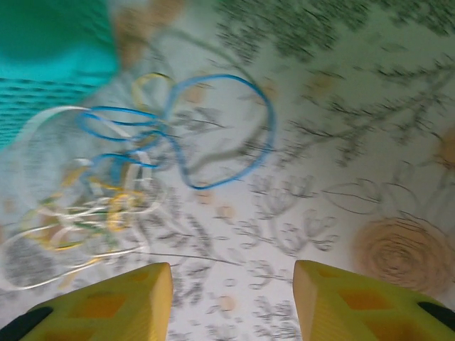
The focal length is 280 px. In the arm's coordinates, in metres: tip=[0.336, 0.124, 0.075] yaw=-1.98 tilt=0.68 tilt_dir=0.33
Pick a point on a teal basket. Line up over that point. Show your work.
Teal basket: pixel (59, 53)
Spot straight below the gripper: (287, 241)
Error right in the picture ~ -0.107 m
Error up in the picture ~ 0.103 m
Picture right, in the arm's axes = (cos(yaw), sin(yaw)) = (cos(-1.98), sin(-1.98)) = (-0.398, -0.917)
Picture up, in the arm's axes = (-sin(yaw), cos(yaw)) = (0.917, -0.398)
Move = error right * picture right + error up * picture up = -0.107 * (-0.398, -0.917) + 0.103 * (0.917, -0.398) = (0.137, 0.057) m
Target = tip + move = (0.336, 0.124) + (0.137, 0.057) = (0.473, 0.181) m
Distance to move = sqrt(0.137**2 + 0.057**2) = 0.148 m
Already lined up (within 0.02 m)? 0.148 >= 0.02, so no
